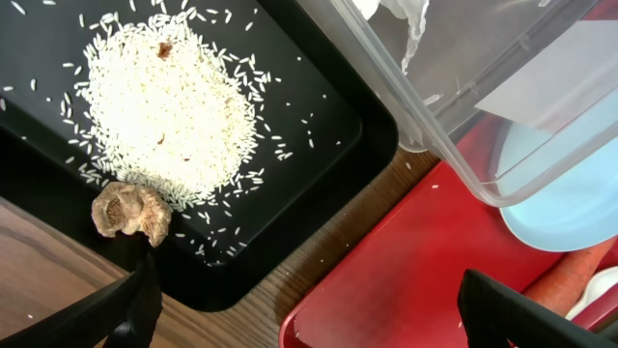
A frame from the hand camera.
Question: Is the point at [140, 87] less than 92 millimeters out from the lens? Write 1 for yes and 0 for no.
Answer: 0

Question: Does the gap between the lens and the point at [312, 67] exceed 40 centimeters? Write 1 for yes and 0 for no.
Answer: 0

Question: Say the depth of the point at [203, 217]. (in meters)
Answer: about 0.235 meters

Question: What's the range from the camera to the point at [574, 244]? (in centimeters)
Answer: about 28.5 centimeters

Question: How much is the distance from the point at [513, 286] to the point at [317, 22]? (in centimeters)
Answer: about 32.0 centimeters

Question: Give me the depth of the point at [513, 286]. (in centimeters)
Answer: about 31.9 centimeters

